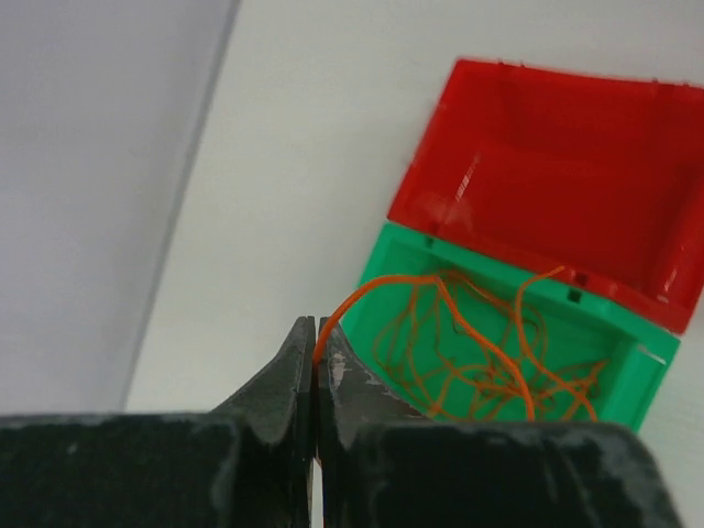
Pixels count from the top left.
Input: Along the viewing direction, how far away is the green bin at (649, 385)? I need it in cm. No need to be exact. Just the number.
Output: 27
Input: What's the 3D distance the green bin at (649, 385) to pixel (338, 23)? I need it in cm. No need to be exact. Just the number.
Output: 41
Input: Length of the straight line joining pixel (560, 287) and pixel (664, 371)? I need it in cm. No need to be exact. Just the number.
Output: 8
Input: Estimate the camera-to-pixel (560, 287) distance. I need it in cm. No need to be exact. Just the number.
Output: 26
